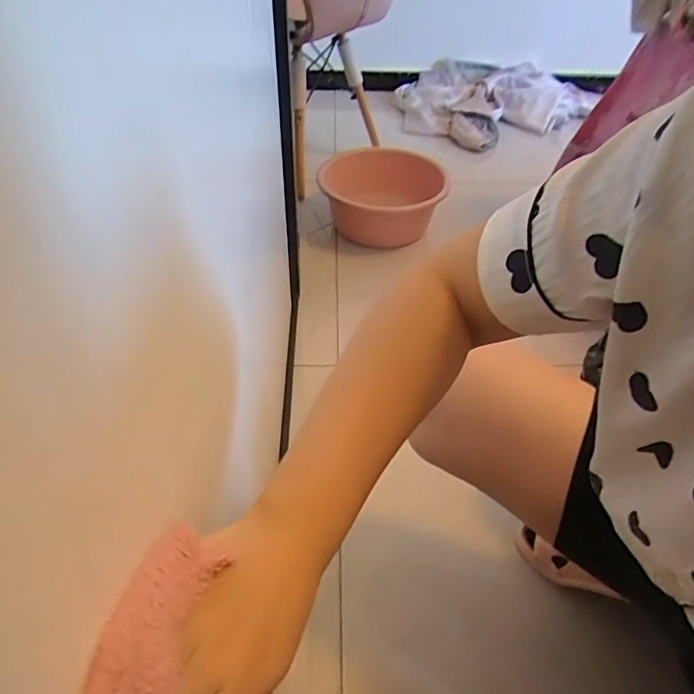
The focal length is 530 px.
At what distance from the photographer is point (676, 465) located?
33.3 cm

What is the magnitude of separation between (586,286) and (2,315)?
59.01 inches

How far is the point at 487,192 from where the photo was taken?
1670mm

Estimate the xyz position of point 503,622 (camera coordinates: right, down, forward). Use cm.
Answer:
(22.5, 39.6, 75.9)

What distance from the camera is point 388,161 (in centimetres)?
154.7

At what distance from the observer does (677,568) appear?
33.2 cm

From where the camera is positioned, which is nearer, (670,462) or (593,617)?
(670,462)

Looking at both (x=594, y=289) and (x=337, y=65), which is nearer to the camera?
(x=594, y=289)

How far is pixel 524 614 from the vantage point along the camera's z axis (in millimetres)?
758

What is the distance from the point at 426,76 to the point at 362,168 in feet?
2.922

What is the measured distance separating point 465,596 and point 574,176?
696mm

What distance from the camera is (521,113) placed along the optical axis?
185.1 cm

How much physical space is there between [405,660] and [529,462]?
0.385 metres

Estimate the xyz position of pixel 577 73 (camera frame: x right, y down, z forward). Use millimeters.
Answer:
(1020, -1209, 2339)

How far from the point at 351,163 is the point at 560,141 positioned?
827mm

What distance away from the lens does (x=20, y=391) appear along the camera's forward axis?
1445mm

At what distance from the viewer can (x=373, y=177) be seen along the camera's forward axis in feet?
5.040

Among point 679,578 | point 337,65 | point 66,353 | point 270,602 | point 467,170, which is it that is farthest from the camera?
point 337,65

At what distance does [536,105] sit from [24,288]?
1697 millimetres

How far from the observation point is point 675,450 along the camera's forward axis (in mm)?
335

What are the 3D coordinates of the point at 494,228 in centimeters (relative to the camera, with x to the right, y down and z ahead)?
(9.1, -7.3, 32.7)

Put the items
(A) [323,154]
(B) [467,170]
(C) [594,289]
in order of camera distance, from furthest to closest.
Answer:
(A) [323,154] → (B) [467,170] → (C) [594,289]

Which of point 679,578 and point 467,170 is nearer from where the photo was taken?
point 679,578
